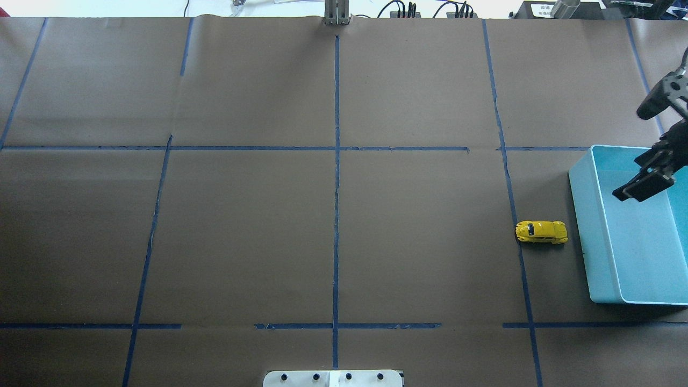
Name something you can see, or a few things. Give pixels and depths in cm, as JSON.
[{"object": "metal cylinder weight", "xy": [561, 9], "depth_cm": 107.9}, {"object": "aluminium frame post", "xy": [337, 12], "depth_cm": 99.0}]
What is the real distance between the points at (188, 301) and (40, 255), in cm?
34.0
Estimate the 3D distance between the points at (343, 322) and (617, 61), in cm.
97.1
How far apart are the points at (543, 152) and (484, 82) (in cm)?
23.5
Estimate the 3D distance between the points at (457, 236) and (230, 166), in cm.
54.3
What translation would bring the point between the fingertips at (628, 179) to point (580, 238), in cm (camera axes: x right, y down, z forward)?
2.1, 12.2, 16.7
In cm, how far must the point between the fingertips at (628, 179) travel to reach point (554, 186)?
21.7
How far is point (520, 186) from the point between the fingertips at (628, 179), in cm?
23.0
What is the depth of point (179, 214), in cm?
83.3
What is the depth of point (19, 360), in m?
0.726
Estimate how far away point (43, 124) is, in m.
0.904
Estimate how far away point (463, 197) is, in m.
0.858
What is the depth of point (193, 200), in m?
0.851
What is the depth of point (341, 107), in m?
0.938
